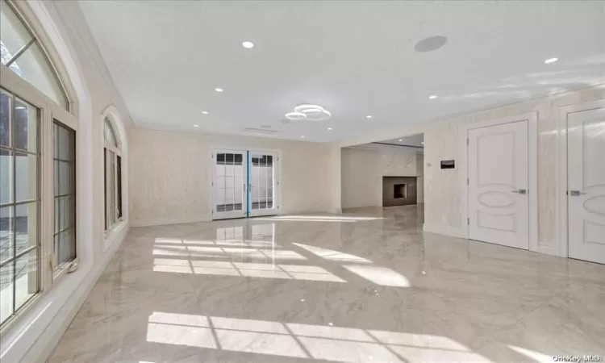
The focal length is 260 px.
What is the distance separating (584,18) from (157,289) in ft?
15.6

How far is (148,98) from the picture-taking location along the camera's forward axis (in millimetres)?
4383

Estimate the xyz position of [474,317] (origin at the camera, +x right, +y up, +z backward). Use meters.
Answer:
(1.47, -1.16, -2.25)

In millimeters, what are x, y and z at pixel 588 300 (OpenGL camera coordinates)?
(2775, -1155, -2561)

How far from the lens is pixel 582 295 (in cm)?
266

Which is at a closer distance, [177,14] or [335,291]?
[177,14]

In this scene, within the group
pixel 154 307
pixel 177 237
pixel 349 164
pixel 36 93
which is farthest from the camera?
pixel 349 164

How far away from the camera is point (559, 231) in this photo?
13.4 ft

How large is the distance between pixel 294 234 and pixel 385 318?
3.63 meters

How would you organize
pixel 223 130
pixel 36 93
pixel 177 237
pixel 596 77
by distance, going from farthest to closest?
pixel 223 130 → pixel 177 237 → pixel 596 77 → pixel 36 93

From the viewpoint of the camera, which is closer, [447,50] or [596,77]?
[447,50]

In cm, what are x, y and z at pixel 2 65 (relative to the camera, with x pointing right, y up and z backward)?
(-177, 68, -155)

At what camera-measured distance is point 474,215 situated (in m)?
5.15

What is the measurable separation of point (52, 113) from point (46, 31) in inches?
25.3

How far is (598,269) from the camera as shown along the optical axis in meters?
3.48

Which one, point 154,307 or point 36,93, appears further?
point 154,307

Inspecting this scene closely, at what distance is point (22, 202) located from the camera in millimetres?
1906

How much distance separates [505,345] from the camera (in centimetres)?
187

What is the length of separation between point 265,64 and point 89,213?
2593 millimetres

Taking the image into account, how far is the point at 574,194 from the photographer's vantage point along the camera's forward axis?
155 inches

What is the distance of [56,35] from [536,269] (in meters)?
5.80

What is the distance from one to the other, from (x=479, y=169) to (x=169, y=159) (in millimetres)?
7245

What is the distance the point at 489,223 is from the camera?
4945mm
